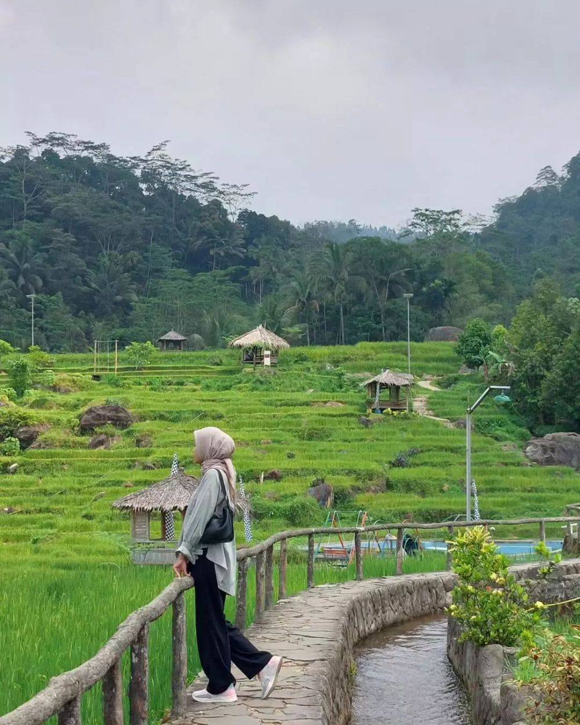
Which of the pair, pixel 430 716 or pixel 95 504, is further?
pixel 95 504

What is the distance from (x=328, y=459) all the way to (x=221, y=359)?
23.6 metres

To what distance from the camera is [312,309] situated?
64688 millimetres

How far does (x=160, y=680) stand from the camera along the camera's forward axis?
583 centimetres

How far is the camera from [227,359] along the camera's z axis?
54.0m

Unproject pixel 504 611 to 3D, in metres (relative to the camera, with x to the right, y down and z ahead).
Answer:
(1.71, 1.99, 7.34)

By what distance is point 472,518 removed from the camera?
24062 mm

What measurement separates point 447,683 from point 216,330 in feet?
193

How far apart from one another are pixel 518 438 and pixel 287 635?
31329 millimetres

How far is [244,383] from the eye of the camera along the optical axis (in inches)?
1827

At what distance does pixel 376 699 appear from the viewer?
8.16 meters

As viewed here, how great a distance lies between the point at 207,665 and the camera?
5555 millimetres

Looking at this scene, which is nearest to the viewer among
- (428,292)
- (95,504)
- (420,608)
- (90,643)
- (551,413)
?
(90,643)

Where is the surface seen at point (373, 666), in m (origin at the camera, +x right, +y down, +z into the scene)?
(0.85, 3.08, 9.32)

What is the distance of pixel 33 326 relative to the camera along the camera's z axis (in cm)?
6269

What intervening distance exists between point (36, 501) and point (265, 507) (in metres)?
6.76

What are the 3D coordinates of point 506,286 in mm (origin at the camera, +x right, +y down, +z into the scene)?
(17347, -6124, 73688)

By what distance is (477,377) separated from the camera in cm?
4912

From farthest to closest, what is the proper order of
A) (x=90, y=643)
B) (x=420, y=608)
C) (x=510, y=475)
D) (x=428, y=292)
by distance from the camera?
(x=428, y=292)
(x=510, y=475)
(x=420, y=608)
(x=90, y=643)

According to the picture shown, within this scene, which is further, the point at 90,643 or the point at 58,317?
the point at 58,317

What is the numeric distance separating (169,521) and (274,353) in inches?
1294

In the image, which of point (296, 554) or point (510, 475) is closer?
point (296, 554)

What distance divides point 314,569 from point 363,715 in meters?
5.77
